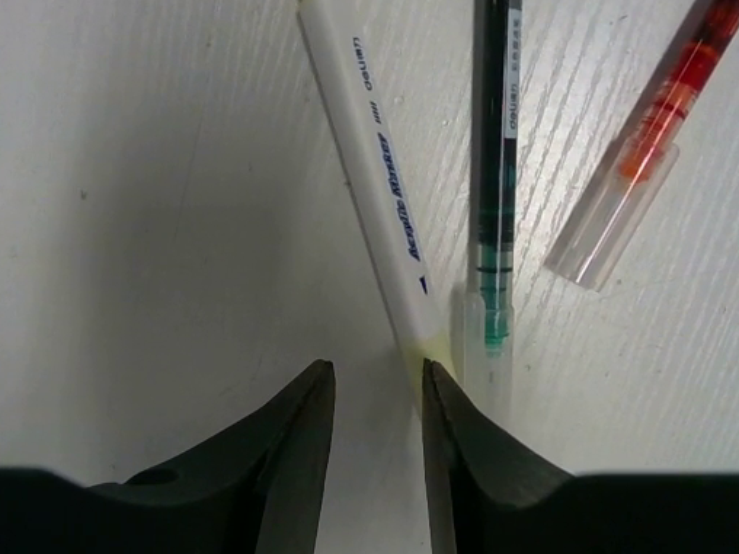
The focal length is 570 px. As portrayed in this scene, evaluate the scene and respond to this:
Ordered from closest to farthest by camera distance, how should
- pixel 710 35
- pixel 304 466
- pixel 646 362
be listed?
pixel 304 466
pixel 710 35
pixel 646 362

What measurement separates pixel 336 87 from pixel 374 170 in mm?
23

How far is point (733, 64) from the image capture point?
0.14 metres

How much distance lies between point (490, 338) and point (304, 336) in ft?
0.17

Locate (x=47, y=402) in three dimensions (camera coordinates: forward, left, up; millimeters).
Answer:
(165, 92, -36)

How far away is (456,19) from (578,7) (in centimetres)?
3.1

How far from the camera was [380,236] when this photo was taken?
0.15 metres

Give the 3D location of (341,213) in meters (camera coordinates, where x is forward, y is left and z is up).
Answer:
(0.154, 0.007, 0.017)

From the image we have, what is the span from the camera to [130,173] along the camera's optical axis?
0.15 m

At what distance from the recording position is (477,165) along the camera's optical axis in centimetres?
15.0

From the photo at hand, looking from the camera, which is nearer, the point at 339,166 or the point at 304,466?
the point at 304,466

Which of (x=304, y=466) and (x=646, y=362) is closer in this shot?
(x=304, y=466)

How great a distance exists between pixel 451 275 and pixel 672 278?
0.06m

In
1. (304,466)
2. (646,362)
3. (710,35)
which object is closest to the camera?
(304,466)

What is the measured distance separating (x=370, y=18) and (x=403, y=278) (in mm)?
66

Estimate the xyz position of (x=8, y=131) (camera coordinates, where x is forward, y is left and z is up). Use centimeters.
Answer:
(15.1, 9.2, 3.7)

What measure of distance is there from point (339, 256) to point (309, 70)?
4.8 centimetres

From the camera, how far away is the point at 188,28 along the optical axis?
0.15 metres

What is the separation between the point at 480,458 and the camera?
0.08 m

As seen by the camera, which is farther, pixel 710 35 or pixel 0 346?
pixel 0 346

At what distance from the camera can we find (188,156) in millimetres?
152

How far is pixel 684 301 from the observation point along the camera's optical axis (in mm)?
157

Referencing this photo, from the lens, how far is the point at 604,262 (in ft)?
0.50
